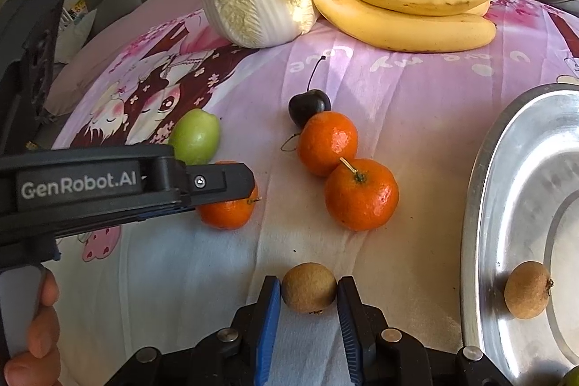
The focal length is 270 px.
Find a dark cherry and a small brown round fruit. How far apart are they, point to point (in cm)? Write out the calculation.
Dark cherry: at (307, 107), depth ≈ 16.2 cm
Small brown round fruit: at (310, 287), depth ≈ 11.4 cm
Offset across the image ≈ 9.8 cm
Depth offset = 16.2 − 11.4 = 4.8 cm
Total distance = √(offset across the image² + depth offset²) = √(9.8² + 4.8²) = 10.9 cm
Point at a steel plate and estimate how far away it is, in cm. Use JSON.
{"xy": [504, 166], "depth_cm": 11.0}
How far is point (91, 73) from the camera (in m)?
0.694
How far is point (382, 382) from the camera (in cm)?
6.6
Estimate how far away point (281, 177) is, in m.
0.168
